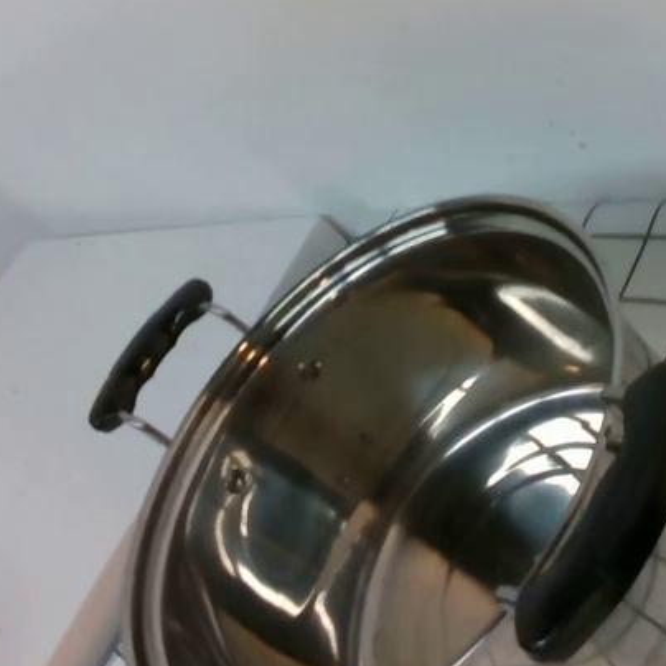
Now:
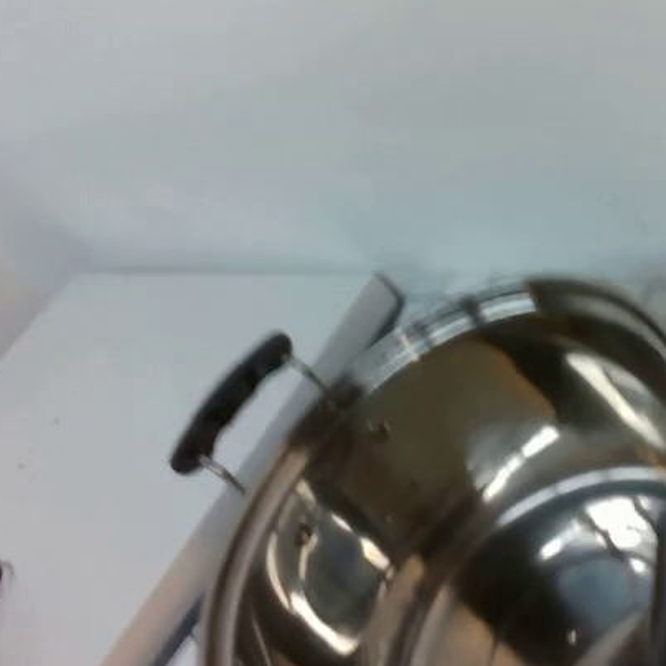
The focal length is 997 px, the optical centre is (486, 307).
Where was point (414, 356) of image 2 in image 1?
[331, 294]
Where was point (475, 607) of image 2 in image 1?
[427, 539]
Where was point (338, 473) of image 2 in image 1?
[269, 423]
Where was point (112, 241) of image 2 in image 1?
[57, 208]
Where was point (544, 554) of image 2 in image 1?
[492, 479]
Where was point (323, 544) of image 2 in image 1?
[261, 499]
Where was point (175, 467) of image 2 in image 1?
[96, 425]
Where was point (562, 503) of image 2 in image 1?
[507, 428]
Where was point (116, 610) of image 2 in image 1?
[81, 581]
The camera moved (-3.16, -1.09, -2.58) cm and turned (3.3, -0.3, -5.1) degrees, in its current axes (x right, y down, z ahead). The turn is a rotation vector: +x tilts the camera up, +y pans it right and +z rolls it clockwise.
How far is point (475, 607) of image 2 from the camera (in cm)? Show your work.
Match in image 1: (427, 539)
Lens distortion: small
With the camera's turn undone = (427, 539) rotated by (-3.3, 0.3, 5.1) degrees = (408, 594)
Parallax in x = 408 - 475 = -67 px
Pixels from centre = 408 - 486 = -78 px
Depth = (focal length · move right - pixels from centre · move ahead) / parallax = (997 · (-3.16) - (-78) · (-2.58)) / (-67) = (-3150.52 - 201.24) / (-67) = -3351.76 / (-67) = 50.0 cm
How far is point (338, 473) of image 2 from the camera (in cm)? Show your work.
Match in image 1: (269, 423)
Lens distortion: small
With the camera's turn undone = (269, 423) rotated by (-3.3, 0.3, 5.1) degrees = (261, 462)
Parallax in x = 261 - 338 = -77 px
Pixels from centre = 261 - 486 = -225 px
Depth = (focal length · move right - pixels from centre · move ahead) / parallax = (997 · (-3.16) - (-225) · (-2.58)) / (-77) = (-3150.52 - 580.5) / (-77) = -3731.02 / (-77) = 48.5 cm
